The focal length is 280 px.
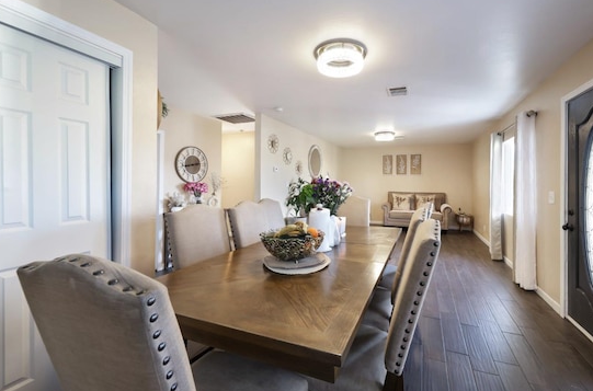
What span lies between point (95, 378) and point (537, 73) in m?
3.68

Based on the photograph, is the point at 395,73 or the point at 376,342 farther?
the point at 395,73

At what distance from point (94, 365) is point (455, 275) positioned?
12.5 feet

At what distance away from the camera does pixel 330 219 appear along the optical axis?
1.88 metres

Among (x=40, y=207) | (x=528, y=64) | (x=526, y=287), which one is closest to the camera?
(x=40, y=207)

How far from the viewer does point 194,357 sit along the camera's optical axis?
1.45 m

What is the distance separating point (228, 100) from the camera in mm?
3593

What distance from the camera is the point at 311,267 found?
1441 millimetres

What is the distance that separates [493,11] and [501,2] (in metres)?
0.09

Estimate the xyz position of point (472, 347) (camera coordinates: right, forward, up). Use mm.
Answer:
(1294, 1968, -1104)

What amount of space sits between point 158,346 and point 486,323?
8.73ft

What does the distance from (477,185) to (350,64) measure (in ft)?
18.0

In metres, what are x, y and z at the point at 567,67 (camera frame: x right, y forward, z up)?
(2.41, 2.21, 1.14)

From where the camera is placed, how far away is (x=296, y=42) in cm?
206

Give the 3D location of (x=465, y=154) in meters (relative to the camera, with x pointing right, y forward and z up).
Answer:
(4.42, 6.80, 1.07)

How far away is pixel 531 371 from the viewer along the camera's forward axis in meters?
1.70

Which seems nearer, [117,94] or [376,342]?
[376,342]

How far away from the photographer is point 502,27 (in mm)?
1748

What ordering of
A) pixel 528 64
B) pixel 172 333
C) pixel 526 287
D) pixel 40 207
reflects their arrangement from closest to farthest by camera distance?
pixel 172 333 < pixel 40 207 < pixel 528 64 < pixel 526 287

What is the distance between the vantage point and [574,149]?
2.12m

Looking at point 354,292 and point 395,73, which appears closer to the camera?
point 354,292

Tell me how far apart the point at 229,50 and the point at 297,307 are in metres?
2.09

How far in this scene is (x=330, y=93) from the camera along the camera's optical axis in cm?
326
